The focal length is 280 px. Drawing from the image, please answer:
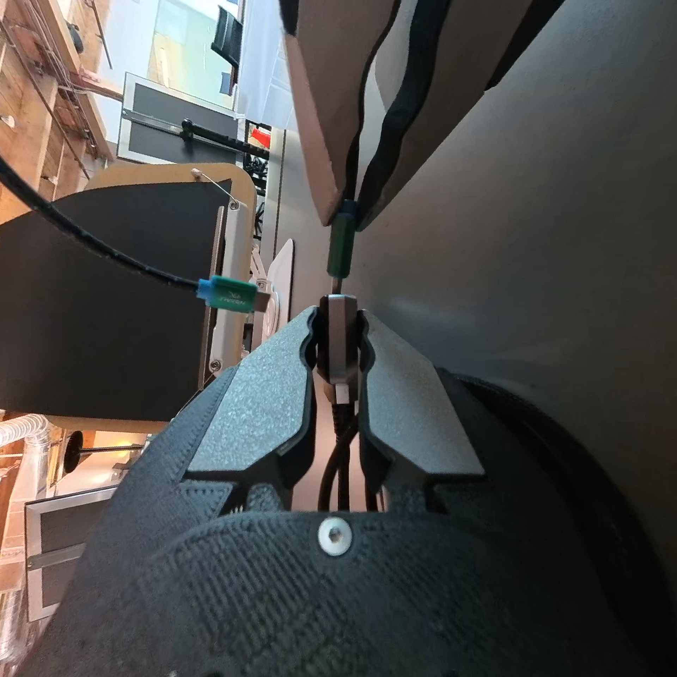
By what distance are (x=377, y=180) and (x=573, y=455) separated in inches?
4.60

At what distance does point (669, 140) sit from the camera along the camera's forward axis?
0.08 m

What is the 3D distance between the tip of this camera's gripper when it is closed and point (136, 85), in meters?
1.04

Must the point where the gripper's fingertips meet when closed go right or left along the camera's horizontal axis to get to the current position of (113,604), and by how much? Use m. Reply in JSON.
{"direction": "left", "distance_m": 0.033}

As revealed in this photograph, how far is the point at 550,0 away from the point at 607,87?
0.04 m

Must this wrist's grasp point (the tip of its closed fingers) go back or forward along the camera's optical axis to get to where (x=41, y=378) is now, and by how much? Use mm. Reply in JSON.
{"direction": "forward", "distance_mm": 189}

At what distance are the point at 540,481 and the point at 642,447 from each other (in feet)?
0.14

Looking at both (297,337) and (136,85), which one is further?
(136,85)

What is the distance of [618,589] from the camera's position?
77mm

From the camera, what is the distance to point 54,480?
4832 mm

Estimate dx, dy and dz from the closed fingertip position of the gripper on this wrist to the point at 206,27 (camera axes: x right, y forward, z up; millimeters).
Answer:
(-2267, 4713, 5314)

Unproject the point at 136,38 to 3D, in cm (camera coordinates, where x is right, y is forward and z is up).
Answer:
(-343.1, 482.7, 510.2)

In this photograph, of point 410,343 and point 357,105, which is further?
point 410,343

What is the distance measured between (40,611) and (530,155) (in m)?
1.04

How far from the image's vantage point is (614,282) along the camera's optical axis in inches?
3.41

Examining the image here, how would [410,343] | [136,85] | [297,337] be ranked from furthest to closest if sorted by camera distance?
[136,85], [410,343], [297,337]

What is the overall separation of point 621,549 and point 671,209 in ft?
0.31

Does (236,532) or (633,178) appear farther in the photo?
(633,178)

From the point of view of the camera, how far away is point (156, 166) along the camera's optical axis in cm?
37.2

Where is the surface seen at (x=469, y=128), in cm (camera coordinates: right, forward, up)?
(6.6, 14.4, 10.7)

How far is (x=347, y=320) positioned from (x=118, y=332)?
33.5 cm

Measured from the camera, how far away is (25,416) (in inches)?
142.79

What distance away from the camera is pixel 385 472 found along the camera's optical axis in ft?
0.23

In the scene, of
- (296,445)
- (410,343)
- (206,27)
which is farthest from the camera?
(206,27)

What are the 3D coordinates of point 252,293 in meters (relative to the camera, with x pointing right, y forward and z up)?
(-0.051, 0.168, 0.027)

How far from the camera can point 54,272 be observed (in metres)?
0.38

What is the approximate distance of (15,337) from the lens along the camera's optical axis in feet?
1.23
